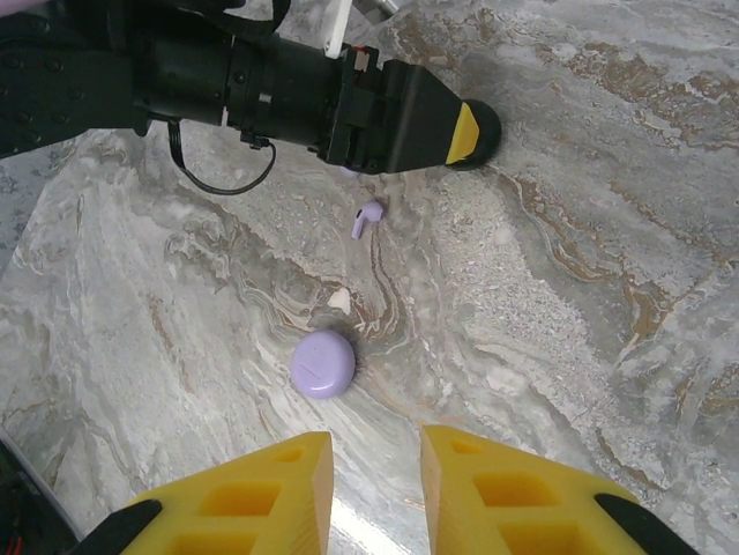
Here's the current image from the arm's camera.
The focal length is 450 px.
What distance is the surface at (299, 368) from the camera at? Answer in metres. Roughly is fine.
I'd say 0.32 m.
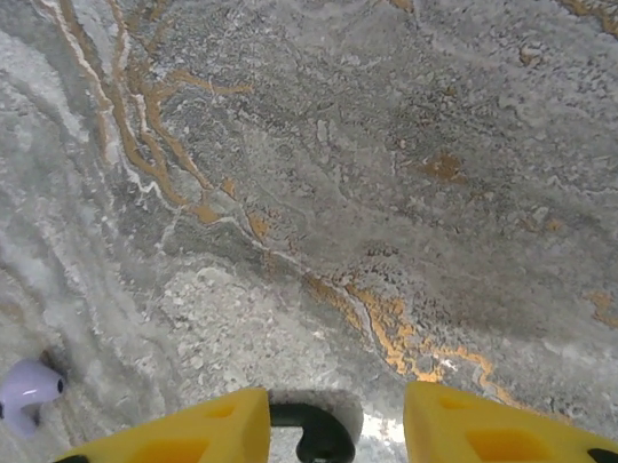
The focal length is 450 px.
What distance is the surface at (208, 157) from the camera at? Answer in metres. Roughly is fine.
I'd say 0.12 m.
